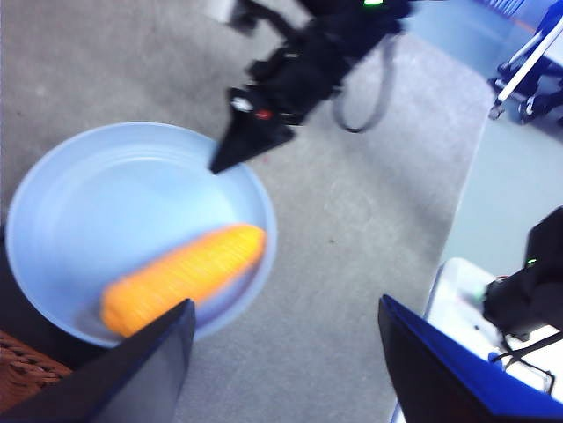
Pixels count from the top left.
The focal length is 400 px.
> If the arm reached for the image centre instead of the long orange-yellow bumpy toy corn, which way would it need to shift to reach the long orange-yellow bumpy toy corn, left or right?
Left.
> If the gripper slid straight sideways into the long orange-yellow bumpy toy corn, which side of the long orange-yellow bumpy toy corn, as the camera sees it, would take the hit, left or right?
Right.
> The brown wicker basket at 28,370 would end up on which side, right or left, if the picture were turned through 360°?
Left.
